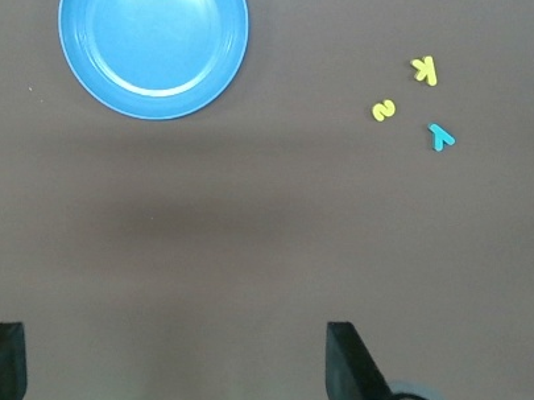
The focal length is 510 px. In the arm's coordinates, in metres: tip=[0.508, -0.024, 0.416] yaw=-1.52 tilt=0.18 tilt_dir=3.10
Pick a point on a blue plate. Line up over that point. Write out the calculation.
Blue plate: at (154, 21)
Where the gripper would land: (205, 100)
Gap right in the picture ≈ -0.054 m
Gap up in the picture ≈ 0.083 m
Picture right, in the arm's axes = (cos(yaw), sin(yaw)) = (cos(-1.52), sin(-1.52)) = (0.051, -0.999)
Picture up, in the arm's axes = (-sin(yaw), cos(yaw)) = (0.999, 0.051)
Move = gap right * picture right + gap up * picture up = -0.054 * (0.051, -0.999) + 0.083 * (0.999, 0.051) = (0.080, 0.058) m
New position = tip + move = (0.508, -0.024) + (0.080, 0.058) = (0.588, 0.034) m
Distance to move = sqrt(0.080^2 + 0.058^2) = 0.099 m
Lined up before the move (within 0.02 m)? 0.099 >= 0.02, so no
